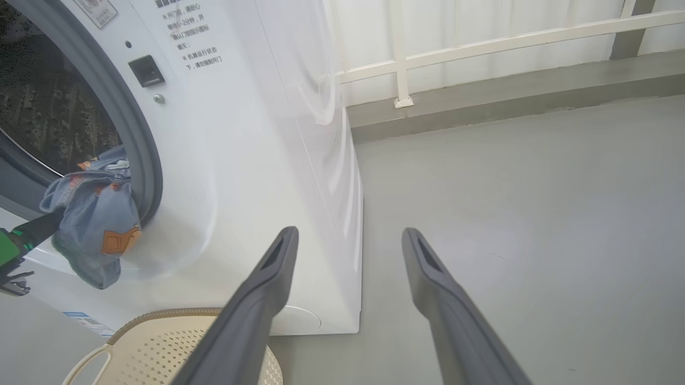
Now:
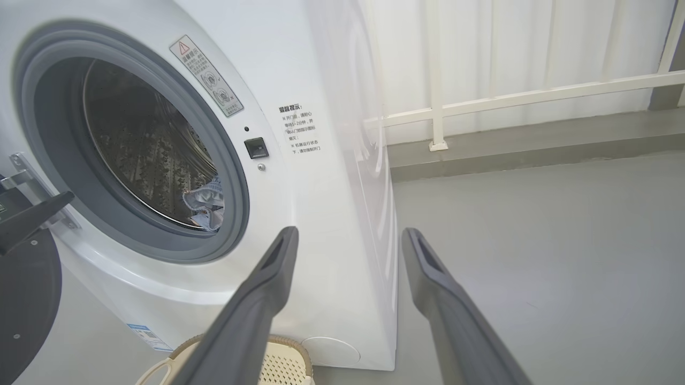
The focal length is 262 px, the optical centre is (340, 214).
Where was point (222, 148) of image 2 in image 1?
[105, 77]
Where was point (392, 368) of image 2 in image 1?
[356, 330]
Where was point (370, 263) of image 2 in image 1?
[314, 216]
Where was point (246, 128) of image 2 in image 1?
[127, 44]
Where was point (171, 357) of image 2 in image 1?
[109, 343]
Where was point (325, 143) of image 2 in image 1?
[226, 50]
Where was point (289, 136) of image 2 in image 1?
[177, 43]
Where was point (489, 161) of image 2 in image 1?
[455, 115]
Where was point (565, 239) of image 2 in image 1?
[530, 188]
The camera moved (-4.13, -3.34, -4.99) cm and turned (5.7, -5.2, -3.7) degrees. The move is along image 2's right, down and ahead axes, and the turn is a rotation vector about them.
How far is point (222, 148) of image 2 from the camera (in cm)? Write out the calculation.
In image 1: (105, 77)
Lens distortion: too large to triangulate
Depth: about 29.5 cm
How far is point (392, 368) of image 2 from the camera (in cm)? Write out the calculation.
In image 1: (356, 330)
Lens distortion: small
Without the rotation = (356, 330) rotated by (-5.7, 5.2, 3.7) degrees = (373, 366)
Shift in x = 373 - 392 = -19 px
Pixels from centre = 373 - 340 = 33 px
Depth = (focal length * move right - pixels from centre * move ahead) / shift = (262 * (-4.13) - 33 * (-4.99)) / (-19) = (-1082.06 - (-164.67)) / (-19) = -917.39 / (-19) = 48.3 cm
